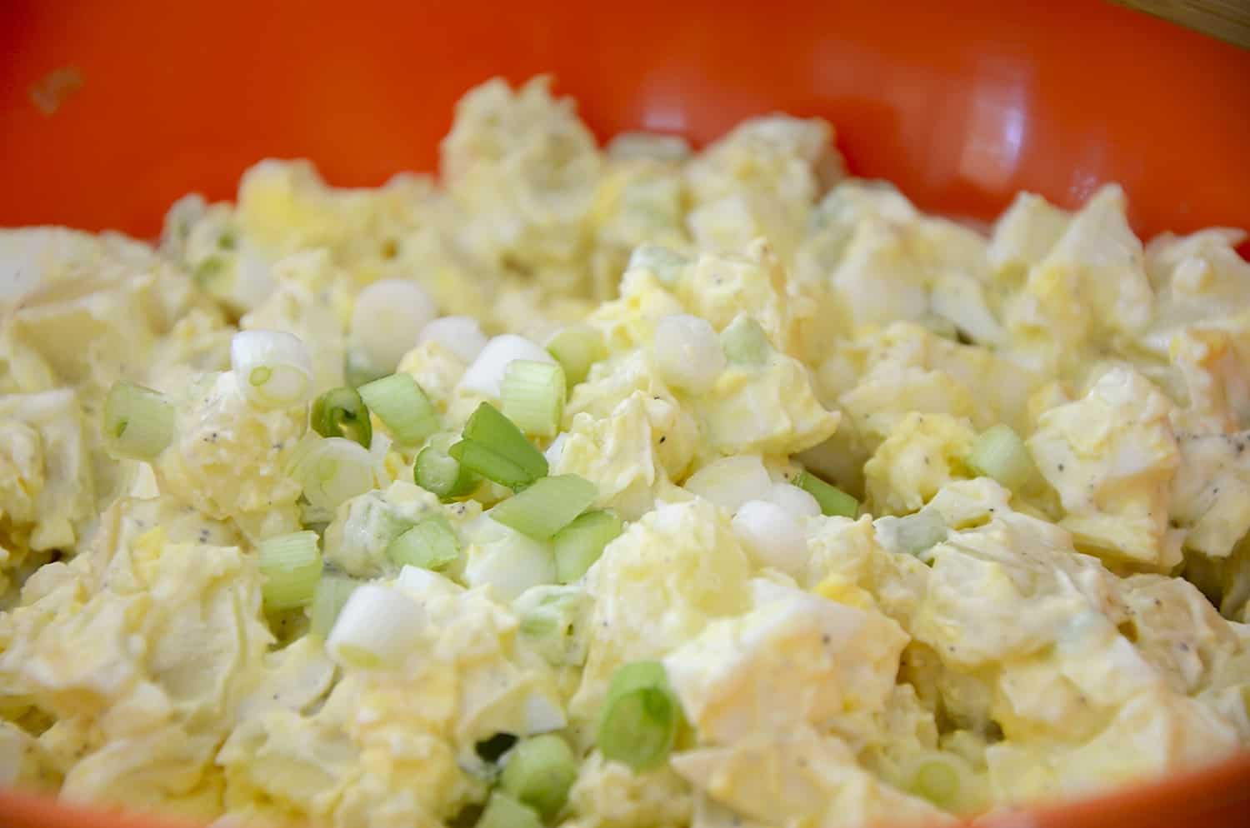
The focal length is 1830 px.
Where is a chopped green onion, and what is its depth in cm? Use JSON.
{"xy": [639, 715], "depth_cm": 19.7}
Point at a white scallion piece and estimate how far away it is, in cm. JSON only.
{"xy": [375, 627], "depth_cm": 20.4}
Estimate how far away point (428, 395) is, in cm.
25.5
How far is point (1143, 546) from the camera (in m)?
0.23
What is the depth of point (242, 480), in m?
0.23
